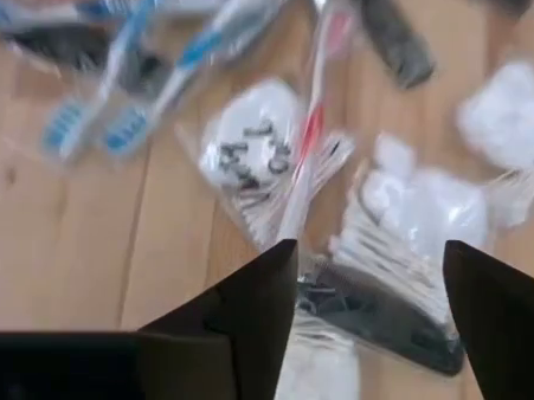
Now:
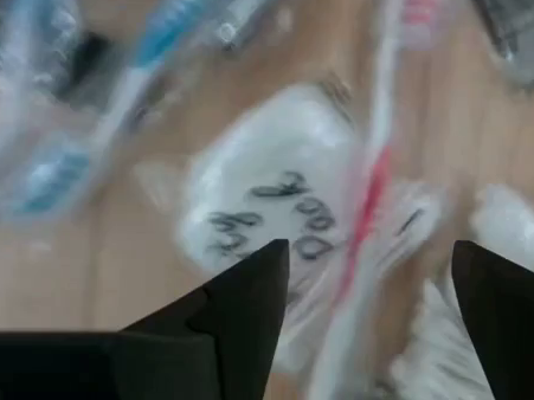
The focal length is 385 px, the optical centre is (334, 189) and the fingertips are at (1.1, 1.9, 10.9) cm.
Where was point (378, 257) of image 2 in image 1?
[318, 169]
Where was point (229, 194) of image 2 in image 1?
[230, 133]
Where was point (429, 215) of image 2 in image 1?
[346, 145]
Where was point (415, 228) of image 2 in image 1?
[338, 153]
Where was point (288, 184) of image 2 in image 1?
[264, 127]
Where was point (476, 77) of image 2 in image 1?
[376, 79]
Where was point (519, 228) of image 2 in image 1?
[399, 153]
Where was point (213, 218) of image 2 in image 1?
[221, 146]
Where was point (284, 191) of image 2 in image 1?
[262, 131]
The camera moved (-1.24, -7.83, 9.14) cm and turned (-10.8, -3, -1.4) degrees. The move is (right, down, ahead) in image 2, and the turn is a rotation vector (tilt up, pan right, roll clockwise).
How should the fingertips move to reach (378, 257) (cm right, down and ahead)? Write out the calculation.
Same point in image 1: (318, 169)
Lens distortion: small
Without the rotation = (318, 169) rotated by (10.8, 3, 1.4) degrees = (339, 95)
Disparity in y = 95 − 257 = -162 px
Pixels from centre = 95 − 189 = -94 px
Depth = (focal length × move down − pixels from centre × move ahead) / disparity = (385 × (-7.83) − (-94) × 9.14) / (-162) = (-3014.55 − (-859.16)) / (-162) = -2155.39 / (-162) = 13.3 cm
Right of the camera = (x − centre x) × depth / focal length = (378 − 334) × 13.3 / 385 = 1.5 cm
Down from the camera = (y − centre y) × depth / focal length = (257 − 189) × 13.3 / 385 = 2.3 cm
From the fingertips = (right, down, depth) − fingertips = (1.5, 2.3, 13.3) − (1.1, 1.9, 10.9) = (0.4, 0.4, 2.4) cm
Would closing now pinch that exact spot? no
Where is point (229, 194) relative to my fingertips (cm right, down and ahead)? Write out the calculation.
Same point in image 1: (230, 133)
Lens distortion: small
Without the rotation = (230, 133) rotated by (10.8, 3, 1.4) degrees = (249, 55)
Disparity in y = 55 − 194 = -139 px
Pixels from centre = 55 − 189 = -134 px
Depth = (focal length × move down − pixels from centre × move ahead) / disparity = (385 × (-7.83) − (-134) × 9.14) / (-139) = (-3014.55 − (-1224.76)) / (-139) = -1789.79 / (-139) = 12.9 cm
Right of the camera = (x − centre x) × depth / focal length = (229 − 334) × 12.9 / 385 = -3.5 cm
Down from the camera = (y − centre y) × depth / focal length = (194 − 189) × 12.9 / 385 = 0.2 cm
From the fingertips = (right, down, depth) − fingertips = (-3.5, 0.2, 12.9) − (1.1, 1.9, 10.9) = (-4.6, -1.7, 2.0) cm
Would closing now pinch that exact spot? no
